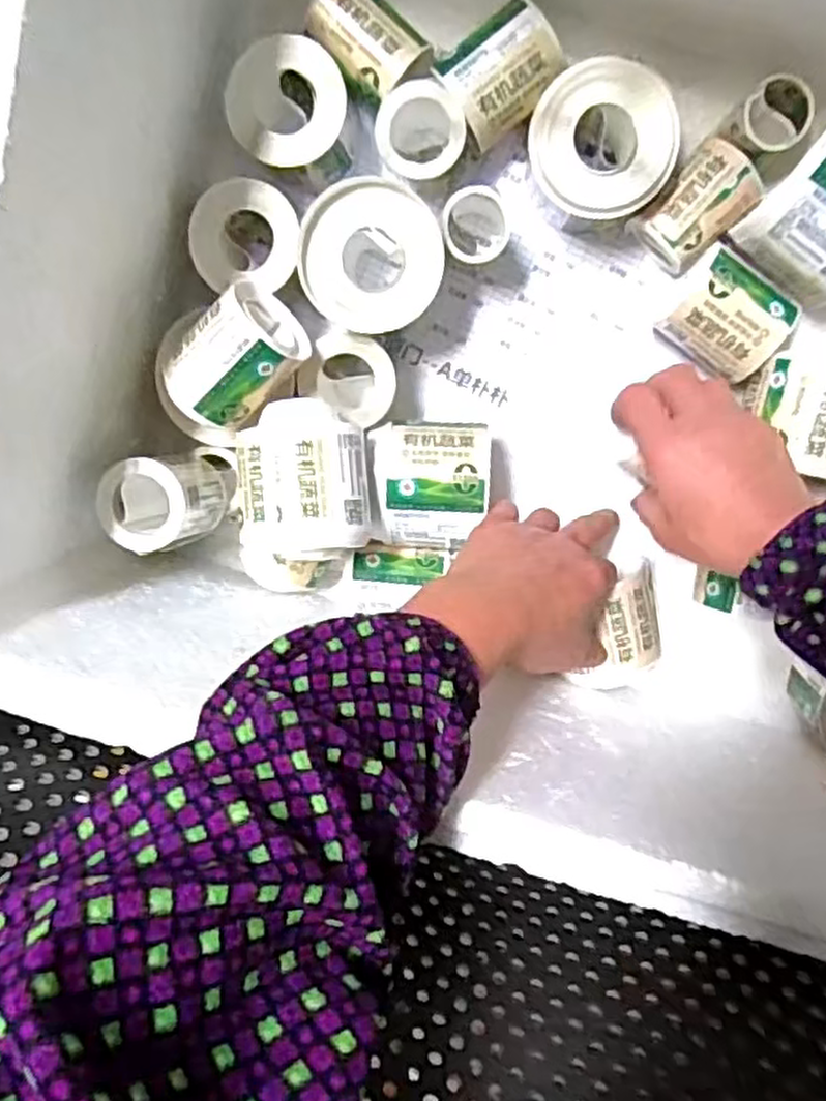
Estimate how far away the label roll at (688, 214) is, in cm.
44.8
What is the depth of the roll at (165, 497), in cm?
43.9
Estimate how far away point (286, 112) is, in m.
0.415
